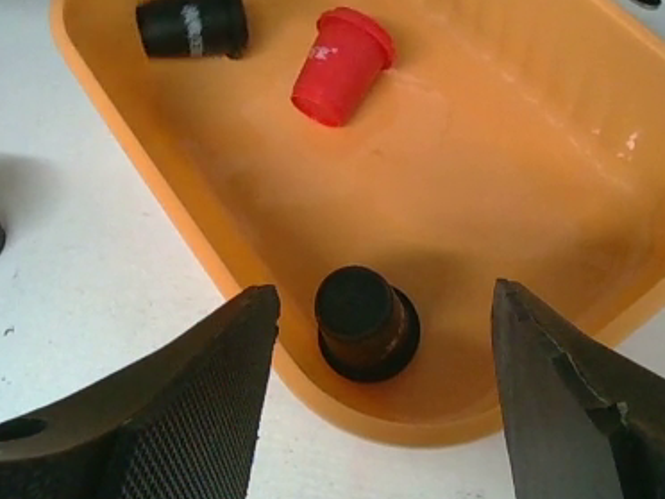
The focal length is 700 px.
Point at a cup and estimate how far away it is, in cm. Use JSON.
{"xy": [353, 52], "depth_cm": 29.0}
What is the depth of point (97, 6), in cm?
28.2
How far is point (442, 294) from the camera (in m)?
0.266
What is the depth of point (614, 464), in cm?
7.0
